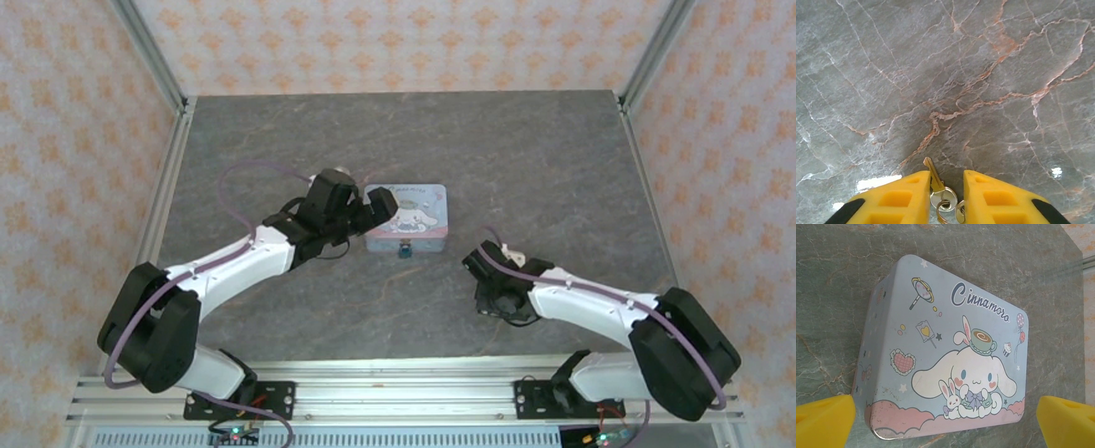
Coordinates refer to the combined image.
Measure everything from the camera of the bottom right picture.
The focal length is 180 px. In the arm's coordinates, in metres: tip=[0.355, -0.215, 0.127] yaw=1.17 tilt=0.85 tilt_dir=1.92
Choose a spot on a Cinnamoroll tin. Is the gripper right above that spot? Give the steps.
Cinnamoroll tin: at (950, 340)
Where the gripper would land: (908, 392)
Error right in the image ≈ 0.037 m
Error up in the image ≈ 0.036 m
Image right, in the arm's axes = (cos(yaw), sin(yaw)) = (cos(1.17), sin(1.17)) = (0.390, 0.921)
Image up, in the arm's axes = (-sin(yaw), cos(yaw)) = (-0.921, 0.390)
Move = error right × image right + error up × image up = 0.037 × (0.390, 0.921) + 0.036 × (-0.921, 0.390) = (-0.019, 0.048) m
New position = tip + move = (0.355, -0.215) + (-0.019, 0.048) = (0.336, -0.167) m
Length of the move = √((-0.019)² + 0.048²) = 0.052 m
Lined up (within 0.02 m)? 0.052 ≥ 0.02, so no
